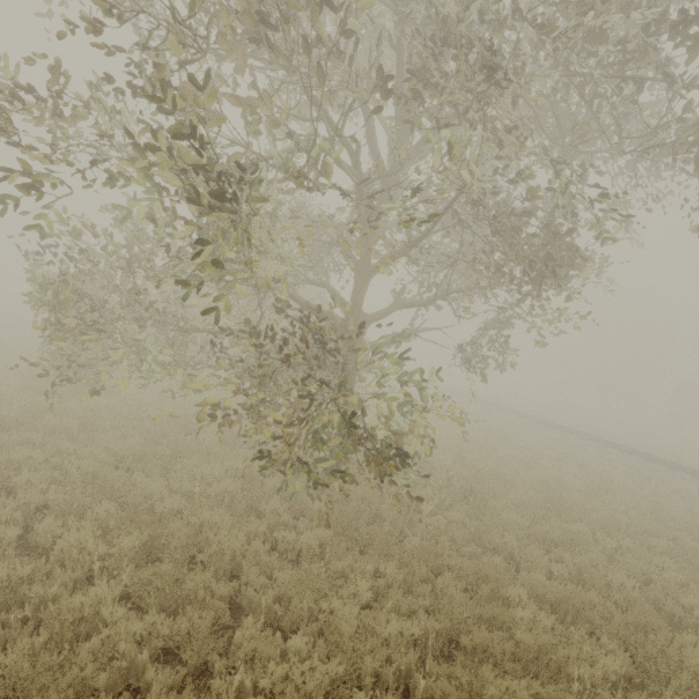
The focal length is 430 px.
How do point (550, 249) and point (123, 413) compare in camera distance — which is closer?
point (550, 249)

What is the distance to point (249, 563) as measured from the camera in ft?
20.6

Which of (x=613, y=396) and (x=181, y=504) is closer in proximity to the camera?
(x=181, y=504)

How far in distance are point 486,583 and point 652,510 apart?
9.83 meters

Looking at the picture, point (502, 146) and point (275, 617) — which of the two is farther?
point (502, 146)

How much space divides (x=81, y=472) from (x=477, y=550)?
24.8ft

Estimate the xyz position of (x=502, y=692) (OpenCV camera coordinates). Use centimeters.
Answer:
(160, 360, 416)

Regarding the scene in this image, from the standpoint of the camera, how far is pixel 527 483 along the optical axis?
532 inches

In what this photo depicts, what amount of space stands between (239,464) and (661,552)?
1027 cm

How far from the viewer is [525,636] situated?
16.7 feet

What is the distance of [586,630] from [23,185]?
9.23 m

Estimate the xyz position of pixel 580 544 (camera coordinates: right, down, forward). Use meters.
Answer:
(5.07, 4.27, 8.80)

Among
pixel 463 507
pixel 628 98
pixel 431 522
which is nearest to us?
pixel 628 98

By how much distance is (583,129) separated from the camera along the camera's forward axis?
729 centimetres

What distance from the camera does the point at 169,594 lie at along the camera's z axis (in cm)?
522

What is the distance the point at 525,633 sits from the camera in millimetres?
5280

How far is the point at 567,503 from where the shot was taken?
36.8 feet

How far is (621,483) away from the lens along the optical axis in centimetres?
1498

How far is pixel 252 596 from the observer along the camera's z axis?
5.63m

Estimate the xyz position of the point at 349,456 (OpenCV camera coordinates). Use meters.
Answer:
(0.02, 1.43, 5.62)

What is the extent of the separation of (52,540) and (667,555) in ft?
41.2

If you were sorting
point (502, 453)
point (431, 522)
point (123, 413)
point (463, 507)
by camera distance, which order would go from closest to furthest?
point (431, 522) → point (463, 507) → point (123, 413) → point (502, 453)
